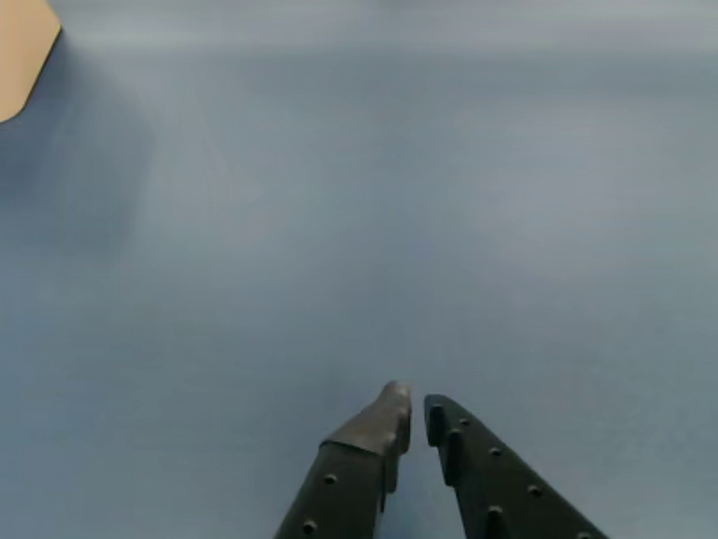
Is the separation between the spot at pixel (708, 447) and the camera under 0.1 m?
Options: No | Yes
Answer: No
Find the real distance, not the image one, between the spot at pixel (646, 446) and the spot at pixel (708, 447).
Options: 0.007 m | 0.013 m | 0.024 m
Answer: 0.024 m
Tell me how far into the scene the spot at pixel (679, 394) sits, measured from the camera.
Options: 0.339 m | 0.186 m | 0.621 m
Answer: 0.186 m
